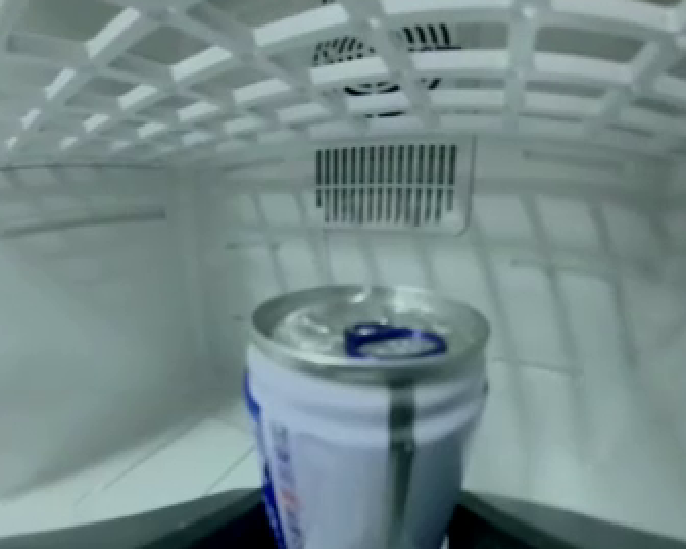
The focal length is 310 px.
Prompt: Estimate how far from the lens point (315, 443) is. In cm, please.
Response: about 4.6 centimeters

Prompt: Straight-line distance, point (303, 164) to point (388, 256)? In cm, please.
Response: about 8.6 centimeters

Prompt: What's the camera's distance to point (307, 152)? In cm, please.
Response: about 20.8 centimeters

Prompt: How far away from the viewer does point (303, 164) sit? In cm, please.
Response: about 21.1 centimeters

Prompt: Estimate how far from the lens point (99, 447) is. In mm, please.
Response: about 173 millimeters

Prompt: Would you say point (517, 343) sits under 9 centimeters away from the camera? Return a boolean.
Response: false

